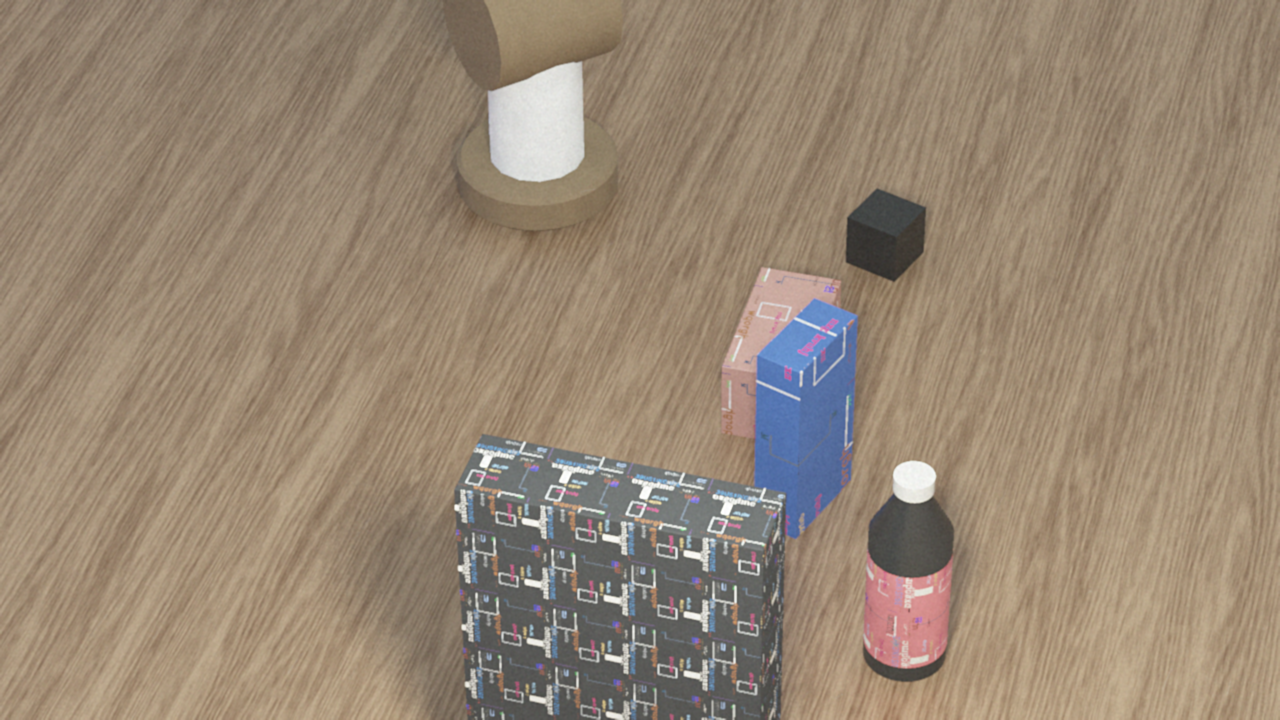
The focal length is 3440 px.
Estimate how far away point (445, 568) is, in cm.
266.8
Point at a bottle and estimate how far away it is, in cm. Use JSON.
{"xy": [908, 579], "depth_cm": 250.2}
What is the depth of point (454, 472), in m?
2.75
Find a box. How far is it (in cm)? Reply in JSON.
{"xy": [806, 411], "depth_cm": 261.5}
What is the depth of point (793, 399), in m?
2.60
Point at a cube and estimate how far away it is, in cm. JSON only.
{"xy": [885, 234], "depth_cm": 290.8}
